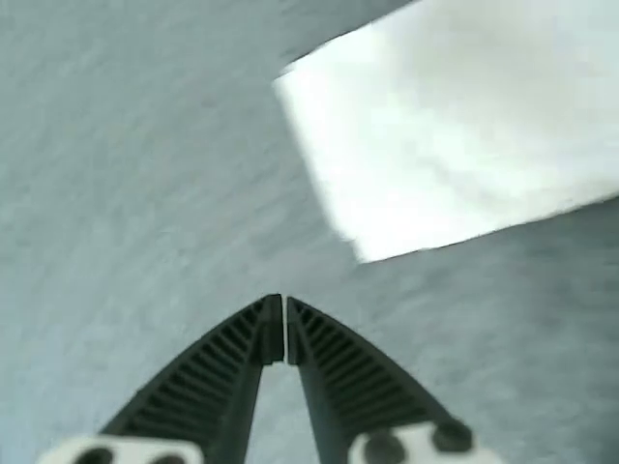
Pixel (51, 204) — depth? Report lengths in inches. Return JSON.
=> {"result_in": 13.2}
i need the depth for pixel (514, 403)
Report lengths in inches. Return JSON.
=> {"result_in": 10.0}
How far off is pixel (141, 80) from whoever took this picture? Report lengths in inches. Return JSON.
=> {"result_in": 11.9}
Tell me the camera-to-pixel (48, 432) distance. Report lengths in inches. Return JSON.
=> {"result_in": 14.2}
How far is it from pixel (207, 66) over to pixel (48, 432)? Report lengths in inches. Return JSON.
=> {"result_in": 12.7}
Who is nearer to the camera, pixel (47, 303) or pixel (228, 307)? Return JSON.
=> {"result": "pixel (228, 307)"}
